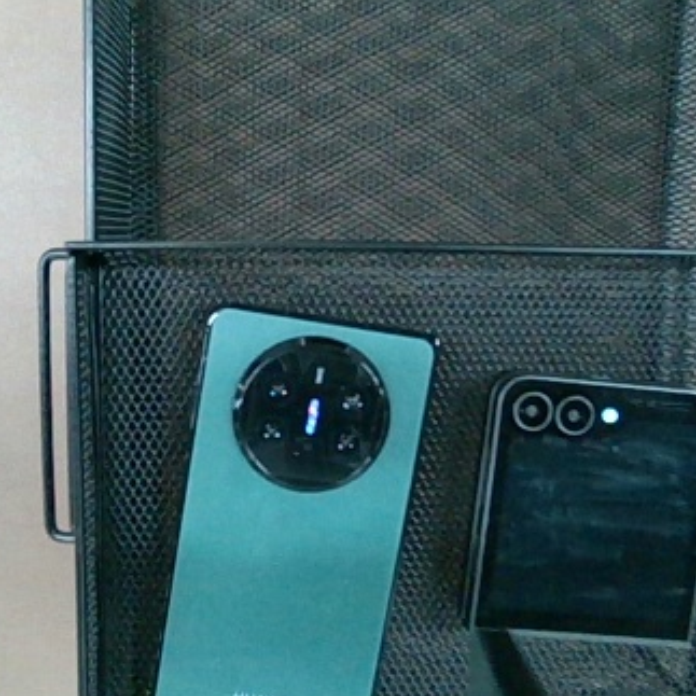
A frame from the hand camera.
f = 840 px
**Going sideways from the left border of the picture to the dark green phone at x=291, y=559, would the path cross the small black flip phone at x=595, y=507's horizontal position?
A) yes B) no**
B) no

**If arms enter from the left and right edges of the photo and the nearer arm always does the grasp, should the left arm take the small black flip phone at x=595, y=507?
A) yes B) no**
B) no

